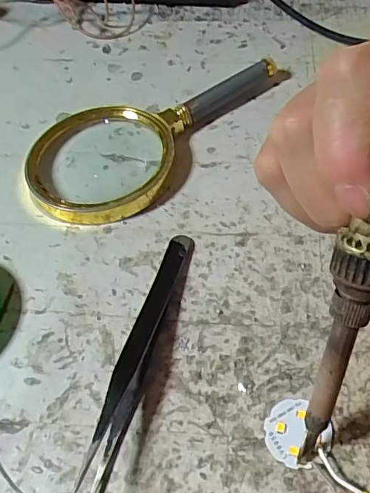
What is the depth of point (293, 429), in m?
0.170
